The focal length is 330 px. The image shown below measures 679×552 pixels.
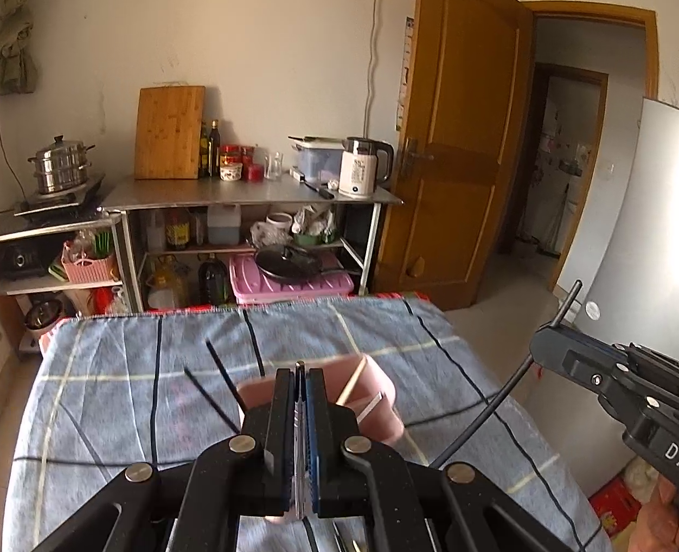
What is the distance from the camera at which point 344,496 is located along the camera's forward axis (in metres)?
0.065

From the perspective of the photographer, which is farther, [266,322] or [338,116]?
[338,116]

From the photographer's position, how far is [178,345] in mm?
493

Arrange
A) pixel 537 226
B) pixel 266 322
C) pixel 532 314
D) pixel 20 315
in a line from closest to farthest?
1. pixel 266 322
2. pixel 20 315
3. pixel 532 314
4. pixel 537 226

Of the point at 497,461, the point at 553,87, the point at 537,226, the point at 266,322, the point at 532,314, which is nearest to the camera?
the point at 497,461

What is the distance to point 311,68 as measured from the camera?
1389 millimetres

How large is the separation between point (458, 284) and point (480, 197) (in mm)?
554

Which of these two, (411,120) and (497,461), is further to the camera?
(411,120)

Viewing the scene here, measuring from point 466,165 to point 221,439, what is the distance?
161.1 cm

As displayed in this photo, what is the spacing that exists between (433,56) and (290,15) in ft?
2.248

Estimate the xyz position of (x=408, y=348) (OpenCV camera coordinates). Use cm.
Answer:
(12.5, 12.9, 58.3)

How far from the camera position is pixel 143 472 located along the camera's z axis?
6.0cm

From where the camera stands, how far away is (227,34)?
3.853 ft

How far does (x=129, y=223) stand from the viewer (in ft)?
3.447

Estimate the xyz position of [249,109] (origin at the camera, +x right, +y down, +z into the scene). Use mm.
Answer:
(-401, -792, 1391)

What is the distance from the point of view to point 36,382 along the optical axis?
1.131 feet

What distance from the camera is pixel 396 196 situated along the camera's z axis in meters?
1.489

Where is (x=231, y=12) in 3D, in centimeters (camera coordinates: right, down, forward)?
(-44.9, -123.1, 112.0)

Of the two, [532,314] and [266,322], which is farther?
[532,314]

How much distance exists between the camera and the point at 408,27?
1.392m

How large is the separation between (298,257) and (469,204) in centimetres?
96.4

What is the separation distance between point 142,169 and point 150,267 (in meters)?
0.465

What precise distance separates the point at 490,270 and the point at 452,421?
99.60 inches
